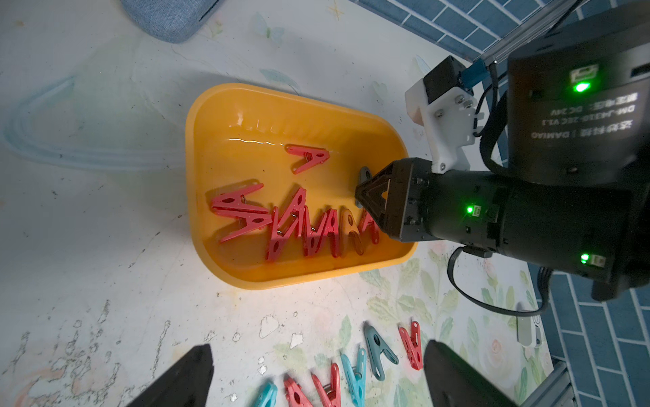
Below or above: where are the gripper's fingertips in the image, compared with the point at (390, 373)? above
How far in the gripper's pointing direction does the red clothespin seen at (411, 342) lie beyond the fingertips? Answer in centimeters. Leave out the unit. 14.2
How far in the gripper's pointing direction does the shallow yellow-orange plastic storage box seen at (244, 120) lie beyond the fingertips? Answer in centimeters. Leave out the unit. 19.3
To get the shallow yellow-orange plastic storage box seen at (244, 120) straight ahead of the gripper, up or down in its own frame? up
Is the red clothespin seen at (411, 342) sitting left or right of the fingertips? right
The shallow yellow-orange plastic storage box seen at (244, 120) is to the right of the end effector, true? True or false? false
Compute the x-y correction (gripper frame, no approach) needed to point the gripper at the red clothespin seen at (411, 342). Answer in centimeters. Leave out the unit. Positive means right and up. [12.8, -19.6]
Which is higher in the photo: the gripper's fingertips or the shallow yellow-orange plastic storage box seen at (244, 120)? the shallow yellow-orange plastic storage box seen at (244, 120)
